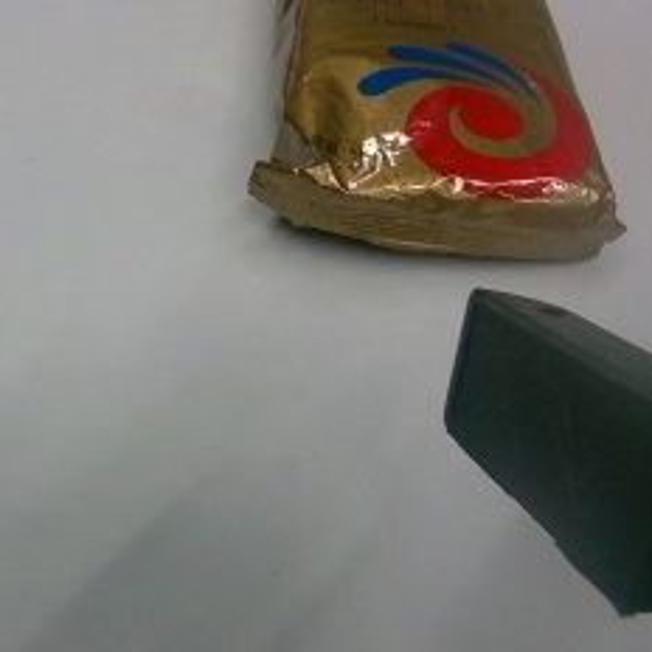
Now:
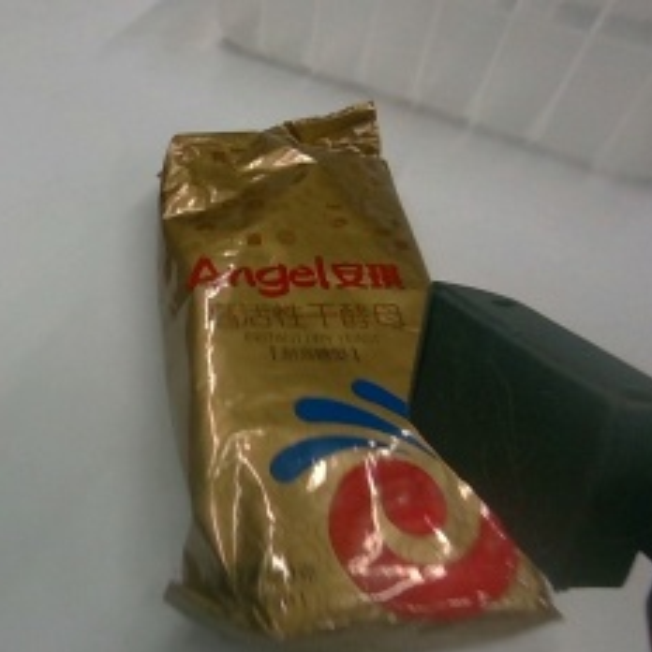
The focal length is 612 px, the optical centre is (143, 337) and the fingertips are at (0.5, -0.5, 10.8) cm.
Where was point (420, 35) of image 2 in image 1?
out of view
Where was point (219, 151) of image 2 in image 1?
out of view
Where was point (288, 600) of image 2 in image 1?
[360, 170]
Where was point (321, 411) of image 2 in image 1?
[413, 55]
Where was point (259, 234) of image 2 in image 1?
out of view
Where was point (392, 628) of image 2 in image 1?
[455, 209]
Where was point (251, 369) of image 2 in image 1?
[351, 25]
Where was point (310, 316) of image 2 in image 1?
[415, 3]
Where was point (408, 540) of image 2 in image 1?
[481, 141]
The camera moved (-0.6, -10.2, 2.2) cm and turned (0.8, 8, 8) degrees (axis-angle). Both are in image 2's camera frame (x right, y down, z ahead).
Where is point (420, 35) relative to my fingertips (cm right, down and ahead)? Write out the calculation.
Same point in image 1: out of view, so can't triangulate
Depth by eye ≈ 24.6 cm
Right of the camera ≈ 11.2 cm
Down from the camera ≈ -12.3 cm
From the fingertips = (right, down, depth) - fingertips = (11.2, -12.3, 24.6) - (0.5, -0.5, 10.8) = (10.7, -11.8, 13.8) cm
Between the fingers? no
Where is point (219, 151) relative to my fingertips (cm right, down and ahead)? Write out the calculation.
Same point in image 1: out of view, so can't triangulate
Depth by eye ≈ 21.9 cm
Right of the camera = (x - centre x) · depth / focal length = (219 - 143) · 21.9 / 612 = 2.7 cm
Down from the camera = (y - centre y) · depth / focal length = (151 - 337) · 21.9 / 612 = -6.7 cm
From the fingertips = (right, down, depth) - fingertips = (2.7, -6.7, 21.9) - (0.5, -0.5, 10.8) = (2.2, -6.2, 11.1) cm
Between the fingers? no
